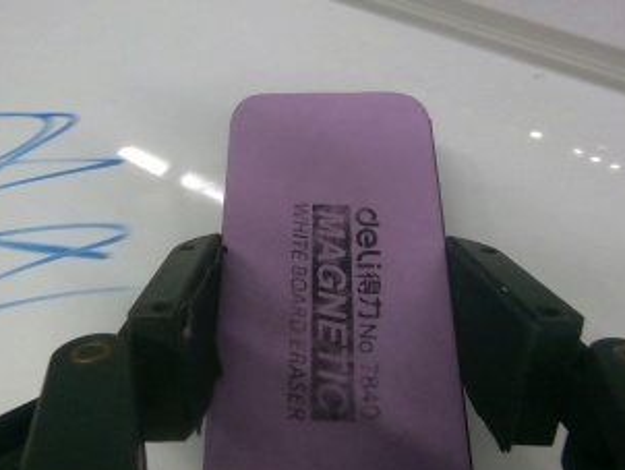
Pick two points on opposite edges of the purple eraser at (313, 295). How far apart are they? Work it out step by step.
Physical size ~ 4.4 cm
Edge pixels: (222, 295), (448, 295)
Size in pixels = 448 - 222 = 226 px
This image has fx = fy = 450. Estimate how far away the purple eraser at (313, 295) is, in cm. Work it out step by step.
Distance from the camera = focal length * physical size / size in pixels = 450 * 4.4 / 226 = 8.8 cm
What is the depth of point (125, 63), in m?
0.16
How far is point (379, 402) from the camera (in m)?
0.08
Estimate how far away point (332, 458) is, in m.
0.08
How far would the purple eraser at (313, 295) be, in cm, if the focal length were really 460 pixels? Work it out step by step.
Distance from the camera = focal length * physical size / size in pixels = 460 * 4.4 / 226 = 9.0 cm
